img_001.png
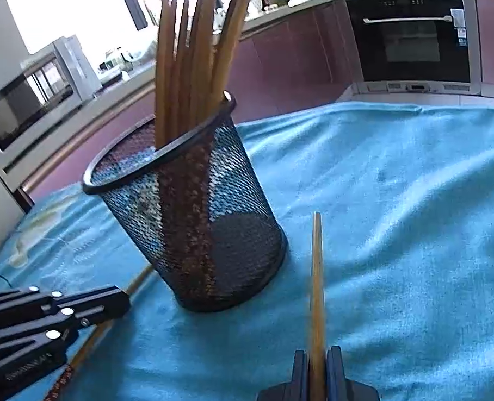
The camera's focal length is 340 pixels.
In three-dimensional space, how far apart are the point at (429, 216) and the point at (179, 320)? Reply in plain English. Roughly 16.3 cm.
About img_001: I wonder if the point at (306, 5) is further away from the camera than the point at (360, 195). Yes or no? Yes
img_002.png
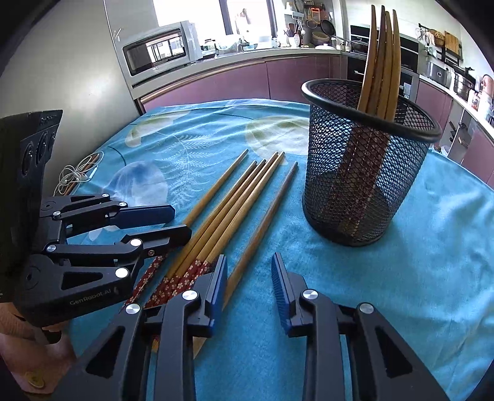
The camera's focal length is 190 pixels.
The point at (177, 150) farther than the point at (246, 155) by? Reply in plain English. 3.6 cm behind.
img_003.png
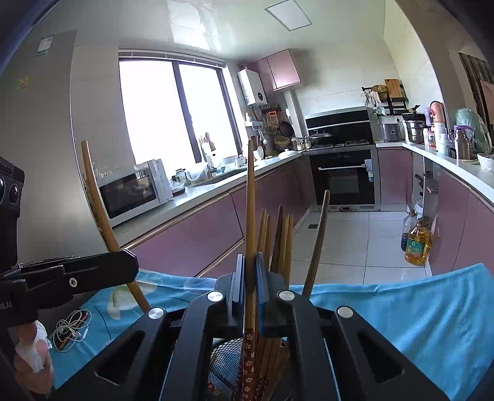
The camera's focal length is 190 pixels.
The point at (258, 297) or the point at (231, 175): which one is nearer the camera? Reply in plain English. Pretty sure it's the point at (258, 297).
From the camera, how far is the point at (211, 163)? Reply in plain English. Looks like 165.0 cm.
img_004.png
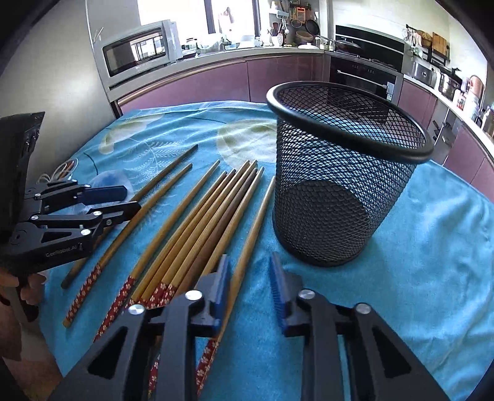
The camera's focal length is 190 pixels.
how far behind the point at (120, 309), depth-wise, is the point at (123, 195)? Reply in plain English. Around 7.4 cm deeper.
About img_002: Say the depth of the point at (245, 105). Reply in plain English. Estimated at 30.0 cm.
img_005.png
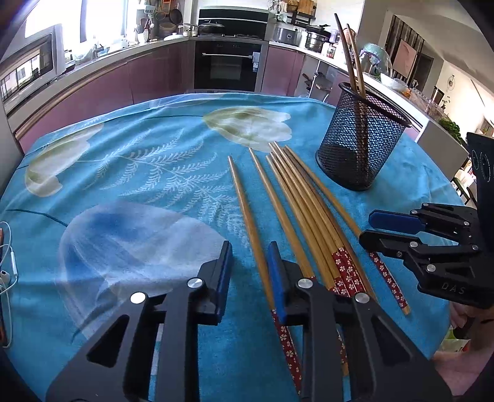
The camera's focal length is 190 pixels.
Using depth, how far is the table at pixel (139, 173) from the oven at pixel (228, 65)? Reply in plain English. Around 223.8 cm, point to point.
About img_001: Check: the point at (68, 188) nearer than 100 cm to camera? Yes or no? Yes
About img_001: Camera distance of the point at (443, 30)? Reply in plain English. 165.2 cm or so.
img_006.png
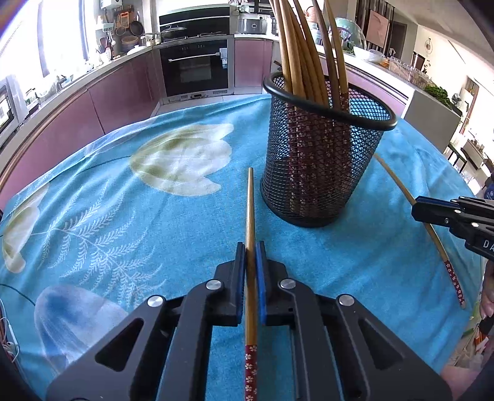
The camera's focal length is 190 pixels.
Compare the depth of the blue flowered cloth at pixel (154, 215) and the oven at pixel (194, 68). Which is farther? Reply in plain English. It would be the oven.
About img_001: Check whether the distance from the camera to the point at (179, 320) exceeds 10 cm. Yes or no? Yes
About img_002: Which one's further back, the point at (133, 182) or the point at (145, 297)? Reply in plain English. The point at (133, 182), it's more distant.
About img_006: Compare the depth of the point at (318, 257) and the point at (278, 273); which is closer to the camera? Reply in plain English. The point at (278, 273), I think.
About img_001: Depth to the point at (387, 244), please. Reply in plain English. I'd estimate 17.3 cm.
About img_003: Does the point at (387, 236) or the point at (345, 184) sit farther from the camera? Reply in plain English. That would be the point at (345, 184).
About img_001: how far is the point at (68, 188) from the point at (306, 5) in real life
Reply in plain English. 169.0 cm
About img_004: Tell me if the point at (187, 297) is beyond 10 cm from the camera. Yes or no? No
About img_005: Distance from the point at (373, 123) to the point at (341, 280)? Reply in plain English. Estimated: 13.7 cm.
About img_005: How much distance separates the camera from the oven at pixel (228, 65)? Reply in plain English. It's roughly 179.2 cm from the lens.
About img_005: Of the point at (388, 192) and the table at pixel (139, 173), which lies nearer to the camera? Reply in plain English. The table at pixel (139, 173) is the nearer one.
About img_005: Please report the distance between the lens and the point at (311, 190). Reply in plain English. 17.5 cm from the camera.
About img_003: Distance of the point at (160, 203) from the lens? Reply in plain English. Approximately 91.8 cm.
